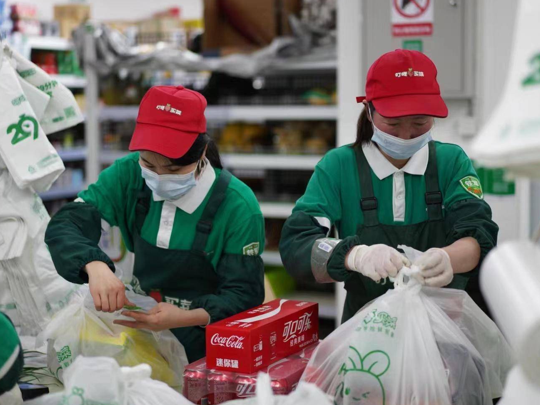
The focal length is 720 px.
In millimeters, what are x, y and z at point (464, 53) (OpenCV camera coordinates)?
(1097, -841, 4028)

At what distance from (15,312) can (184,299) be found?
753 mm

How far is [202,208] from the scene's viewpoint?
2.18 meters

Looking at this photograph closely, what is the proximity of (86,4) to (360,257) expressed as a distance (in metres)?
7.93

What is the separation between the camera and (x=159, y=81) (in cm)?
575

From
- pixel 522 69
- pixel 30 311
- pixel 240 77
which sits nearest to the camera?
pixel 522 69

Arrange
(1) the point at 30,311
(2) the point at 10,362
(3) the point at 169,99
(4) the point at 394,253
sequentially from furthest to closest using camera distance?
(1) the point at 30,311
(3) the point at 169,99
(4) the point at 394,253
(2) the point at 10,362

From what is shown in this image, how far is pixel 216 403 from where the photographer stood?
1.69 m

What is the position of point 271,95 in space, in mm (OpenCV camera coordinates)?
(14, -765, 5117)

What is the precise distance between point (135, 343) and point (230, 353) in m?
0.37

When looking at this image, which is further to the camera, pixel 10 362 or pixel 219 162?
pixel 219 162

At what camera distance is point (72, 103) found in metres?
2.75

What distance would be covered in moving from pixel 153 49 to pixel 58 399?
4688mm

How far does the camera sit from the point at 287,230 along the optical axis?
1.98m

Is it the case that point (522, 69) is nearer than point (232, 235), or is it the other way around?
point (522, 69)

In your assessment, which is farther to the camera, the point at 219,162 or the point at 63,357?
the point at 219,162

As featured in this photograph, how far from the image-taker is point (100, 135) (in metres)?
5.55

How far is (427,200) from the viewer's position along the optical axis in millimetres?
2027

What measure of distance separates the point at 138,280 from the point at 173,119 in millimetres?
552

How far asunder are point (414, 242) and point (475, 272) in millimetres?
184

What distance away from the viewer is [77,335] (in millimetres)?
1945

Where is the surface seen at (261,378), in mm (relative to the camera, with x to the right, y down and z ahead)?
(-17, 348, 1427)

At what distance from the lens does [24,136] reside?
252cm
